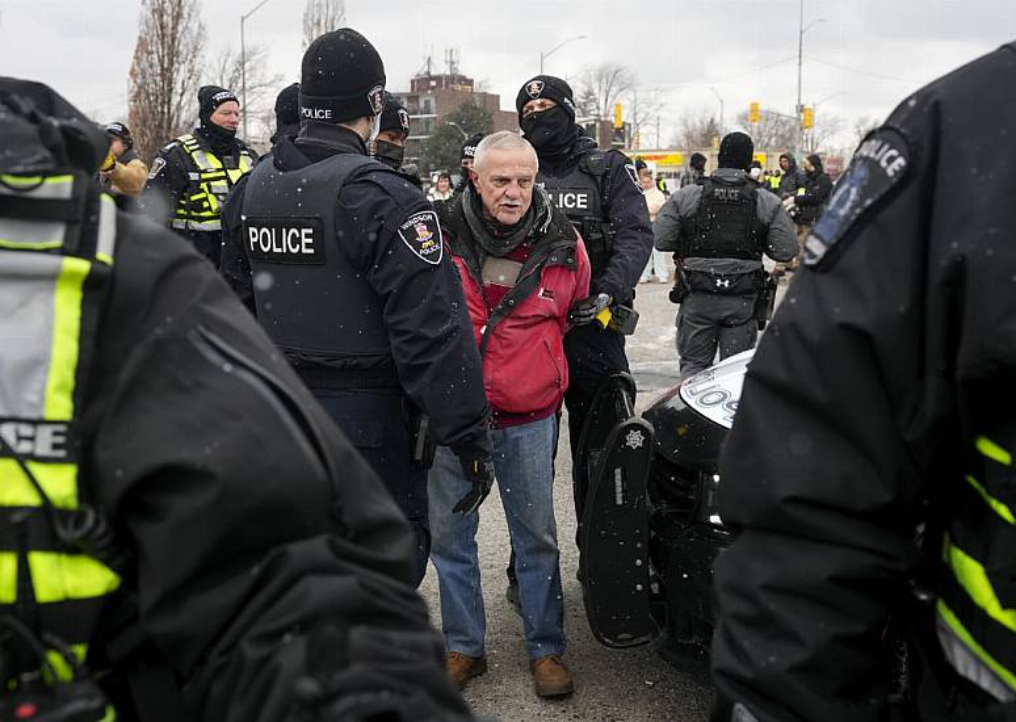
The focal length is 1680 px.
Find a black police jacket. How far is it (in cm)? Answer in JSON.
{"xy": [377, 284], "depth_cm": 448.1}
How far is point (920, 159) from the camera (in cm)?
286.9
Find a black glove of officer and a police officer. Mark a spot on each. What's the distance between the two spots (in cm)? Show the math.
Black glove of officer: pixel (475, 471), depth ≈ 468.9 cm
Police officer: pixel (361, 284), depth ≈ 452.6 cm
Difference across the image ≈ 59.8 cm
Depth difference = 468.9 - 452.6 = 16.3 cm
Straight-line distance = sqrt(difference across the image^2 + depth difference^2) = sqrt(59.8^2 + 16.3^2) = 62.0 cm
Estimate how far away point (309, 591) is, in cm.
272.4
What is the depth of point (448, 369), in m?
4.503
